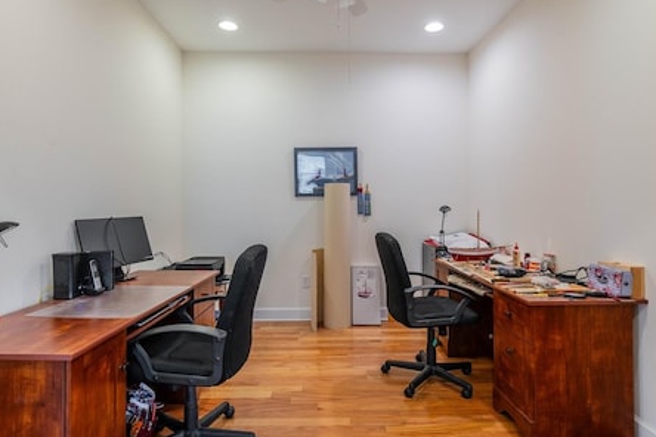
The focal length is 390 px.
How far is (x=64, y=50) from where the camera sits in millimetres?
2224

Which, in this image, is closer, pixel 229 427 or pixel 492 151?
pixel 229 427

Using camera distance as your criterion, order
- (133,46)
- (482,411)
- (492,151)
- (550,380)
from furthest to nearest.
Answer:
1. (492,151)
2. (133,46)
3. (482,411)
4. (550,380)

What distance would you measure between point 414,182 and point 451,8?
1.80 m

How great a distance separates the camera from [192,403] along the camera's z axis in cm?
203

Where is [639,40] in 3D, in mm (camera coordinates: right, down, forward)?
(1646, -946, 2005)

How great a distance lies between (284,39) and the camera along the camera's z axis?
3870 millimetres

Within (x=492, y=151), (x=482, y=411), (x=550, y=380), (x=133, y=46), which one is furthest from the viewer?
(x=492, y=151)

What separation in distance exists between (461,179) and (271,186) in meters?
2.15

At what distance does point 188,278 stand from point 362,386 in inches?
57.2

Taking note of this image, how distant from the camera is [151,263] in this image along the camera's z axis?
3516mm

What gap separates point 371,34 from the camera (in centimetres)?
378

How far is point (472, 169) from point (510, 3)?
1661 mm

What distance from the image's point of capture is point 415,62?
431 centimetres

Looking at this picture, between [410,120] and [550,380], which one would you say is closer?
[550,380]

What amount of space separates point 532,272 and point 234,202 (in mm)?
2984

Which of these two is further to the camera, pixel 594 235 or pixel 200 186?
pixel 200 186

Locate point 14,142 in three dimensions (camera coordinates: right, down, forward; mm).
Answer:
(-1539, -378, 1896)

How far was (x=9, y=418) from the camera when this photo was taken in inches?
53.9

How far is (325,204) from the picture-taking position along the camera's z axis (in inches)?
159

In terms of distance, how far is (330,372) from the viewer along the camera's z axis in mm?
3056

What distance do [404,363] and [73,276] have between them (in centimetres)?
225

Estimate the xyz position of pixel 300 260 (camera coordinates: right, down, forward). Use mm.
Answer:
(-304, 456, 4365)
